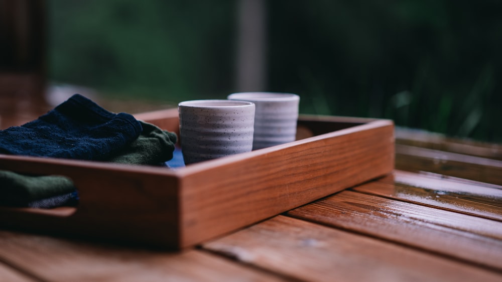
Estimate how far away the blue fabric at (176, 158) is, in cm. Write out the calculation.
Endpoints: (176, 147), (176, 168)
Real span ≈ 2.3 cm
Span in the image = 168 - 147 = 21 px
Focal length ≈ 1070 px
Depth = focal length × real span / span in the image = 1070 × 2.3 / 21 = 117.2 cm
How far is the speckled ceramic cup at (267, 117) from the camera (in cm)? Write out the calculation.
Endpoints: (227, 98), (300, 98)
Real span ≈ 8.5 cm
Span in the image = 300 - 227 = 73 px
Depth = focal length × real span / span in the image = 1070 × 8.5 / 73 = 124.6 cm
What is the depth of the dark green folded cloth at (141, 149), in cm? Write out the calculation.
Endpoints: (110, 159), (171, 159)
Real span ≈ 6.7 cm
Span in the image = 171 - 110 = 61 px
Depth = focal length × real span / span in the image = 1070 × 6.7 / 61 = 117.5 cm
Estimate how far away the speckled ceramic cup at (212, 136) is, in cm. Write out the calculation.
Endpoints: (179, 132), (253, 132)
Real span ≈ 8.1 cm
Span in the image = 253 - 179 = 74 px
Depth = focal length × real span / span in the image = 1070 × 8.1 / 74 = 117.1 cm
